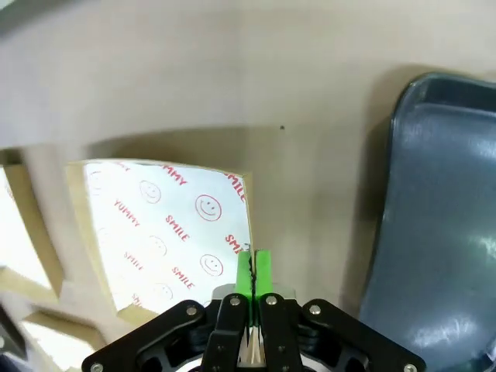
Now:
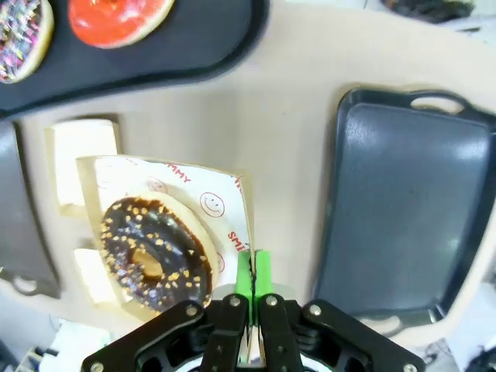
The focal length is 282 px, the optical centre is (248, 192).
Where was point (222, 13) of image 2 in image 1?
out of view
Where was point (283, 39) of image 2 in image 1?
out of view
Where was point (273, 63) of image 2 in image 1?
[256, 29]
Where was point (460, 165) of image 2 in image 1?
out of view
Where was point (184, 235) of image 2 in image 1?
moved
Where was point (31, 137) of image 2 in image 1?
out of view
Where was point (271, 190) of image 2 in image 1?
hidden
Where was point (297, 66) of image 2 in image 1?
[305, 32]
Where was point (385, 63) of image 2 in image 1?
[458, 31]
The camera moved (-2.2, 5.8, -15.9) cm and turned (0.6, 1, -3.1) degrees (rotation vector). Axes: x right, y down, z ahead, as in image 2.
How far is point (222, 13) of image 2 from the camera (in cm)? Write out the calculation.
In image 1: out of view, so can't triangulate
Depth by eye ~ 28.4 cm
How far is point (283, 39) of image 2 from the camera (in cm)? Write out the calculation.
In image 1: out of view, so can't triangulate
Depth by eye ~ 29.4 cm
